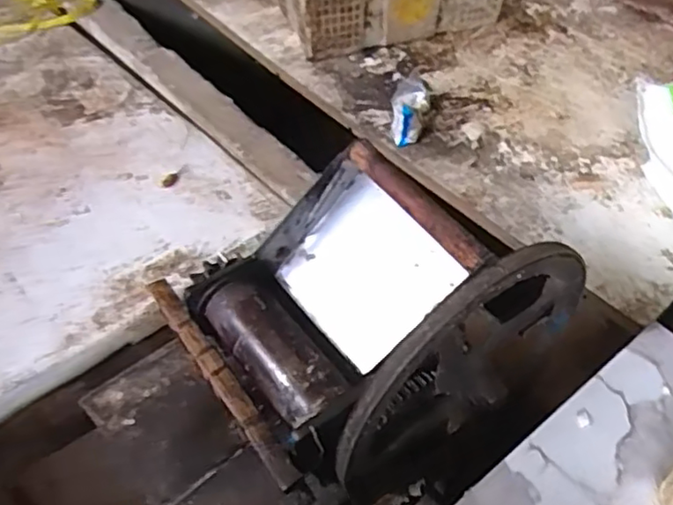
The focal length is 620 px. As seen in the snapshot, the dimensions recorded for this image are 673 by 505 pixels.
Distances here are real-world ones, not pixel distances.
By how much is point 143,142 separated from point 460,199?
541 millimetres

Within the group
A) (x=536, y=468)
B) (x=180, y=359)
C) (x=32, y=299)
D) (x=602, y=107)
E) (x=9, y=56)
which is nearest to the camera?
(x=536, y=468)

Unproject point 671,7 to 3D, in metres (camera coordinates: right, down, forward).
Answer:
(0.747, -0.548, 1.294)

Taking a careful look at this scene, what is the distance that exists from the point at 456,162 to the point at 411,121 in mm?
100

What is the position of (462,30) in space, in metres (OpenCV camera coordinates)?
(0.265, -0.466, 1.275)

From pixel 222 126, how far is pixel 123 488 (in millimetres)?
635

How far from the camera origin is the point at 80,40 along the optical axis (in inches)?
52.73

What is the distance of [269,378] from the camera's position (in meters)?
0.510

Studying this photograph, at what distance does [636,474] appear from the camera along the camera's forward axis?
1.446ft

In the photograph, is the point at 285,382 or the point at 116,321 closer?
the point at 285,382

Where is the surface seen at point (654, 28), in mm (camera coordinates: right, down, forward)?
(688, -485, 1259)

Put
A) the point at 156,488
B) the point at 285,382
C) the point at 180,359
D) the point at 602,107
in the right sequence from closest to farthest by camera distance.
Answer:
1. the point at 285,382
2. the point at 156,488
3. the point at 180,359
4. the point at 602,107

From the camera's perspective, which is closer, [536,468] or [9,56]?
[536,468]

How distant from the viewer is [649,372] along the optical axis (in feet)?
1.625

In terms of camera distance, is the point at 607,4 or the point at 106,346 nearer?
the point at 106,346

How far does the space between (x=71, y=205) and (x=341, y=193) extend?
57.8 cm

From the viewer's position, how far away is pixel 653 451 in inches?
17.75

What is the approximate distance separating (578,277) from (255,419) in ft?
0.917

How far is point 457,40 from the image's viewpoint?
4.110 feet

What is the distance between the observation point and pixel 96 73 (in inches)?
49.31

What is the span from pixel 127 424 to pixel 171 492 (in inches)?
3.84

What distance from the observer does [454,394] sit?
50.2cm

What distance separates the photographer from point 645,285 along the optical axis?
812 millimetres
